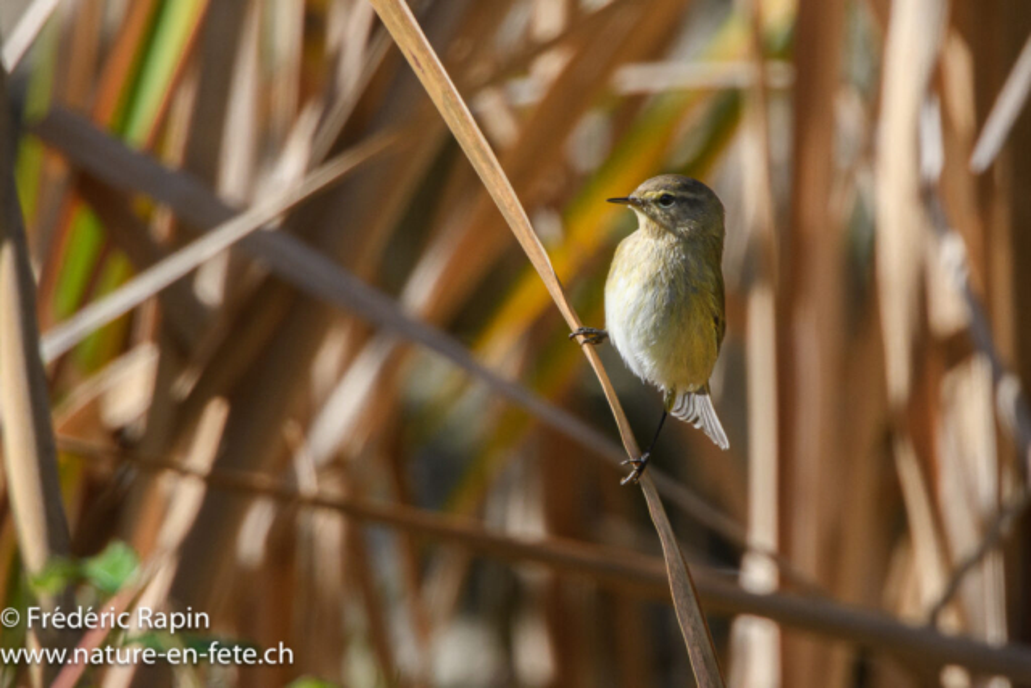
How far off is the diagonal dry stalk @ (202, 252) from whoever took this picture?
0.431 m
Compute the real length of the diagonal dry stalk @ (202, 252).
0.117 m
